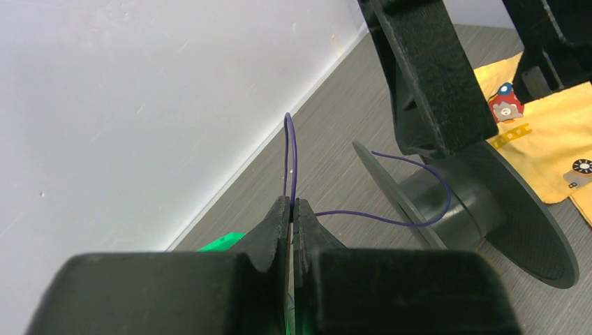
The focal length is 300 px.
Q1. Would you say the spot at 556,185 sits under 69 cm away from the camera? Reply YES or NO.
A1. YES

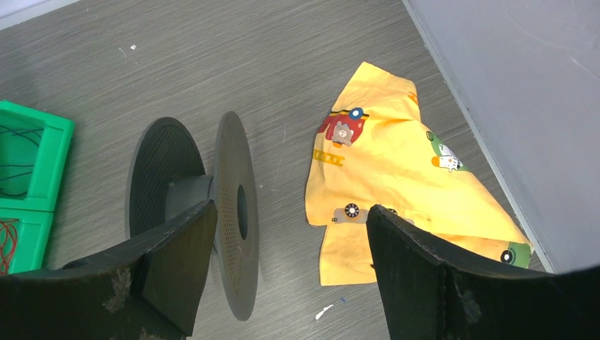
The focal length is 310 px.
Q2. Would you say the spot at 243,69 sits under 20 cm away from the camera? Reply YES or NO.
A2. NO

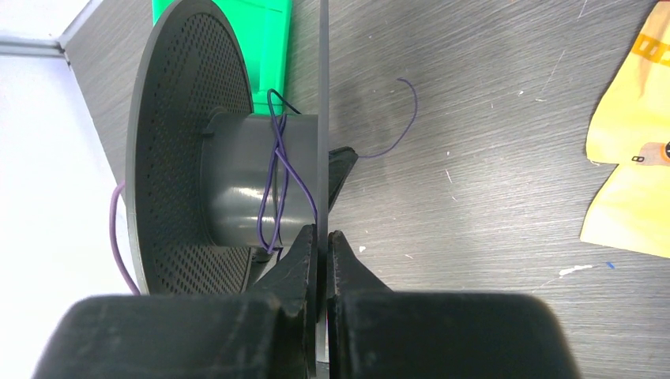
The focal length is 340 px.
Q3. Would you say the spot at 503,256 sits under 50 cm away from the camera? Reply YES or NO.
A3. YES

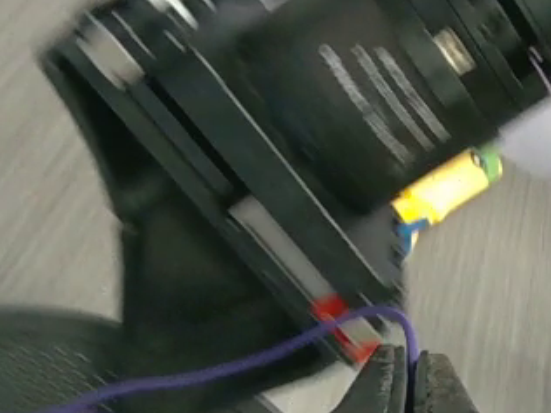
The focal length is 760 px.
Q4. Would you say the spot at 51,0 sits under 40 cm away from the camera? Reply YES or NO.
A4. NO

